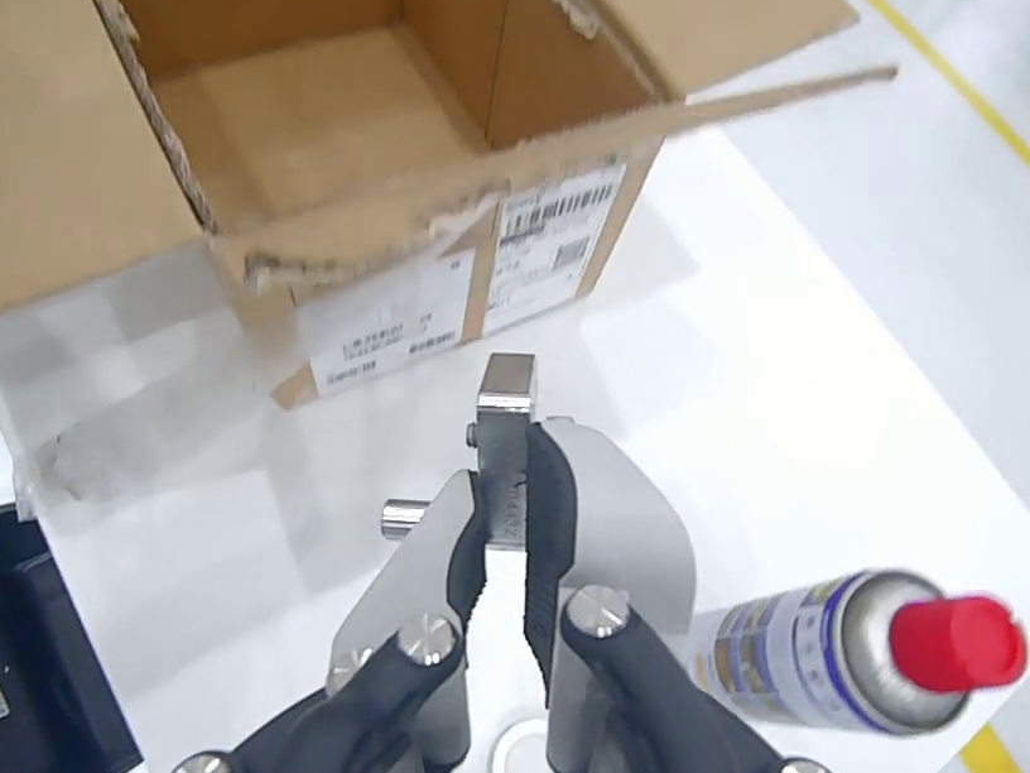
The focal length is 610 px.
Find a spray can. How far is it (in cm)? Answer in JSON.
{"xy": [874, 649], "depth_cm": 21.8}
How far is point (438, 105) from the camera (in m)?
0.466
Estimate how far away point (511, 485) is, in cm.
13.0
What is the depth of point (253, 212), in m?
0.410
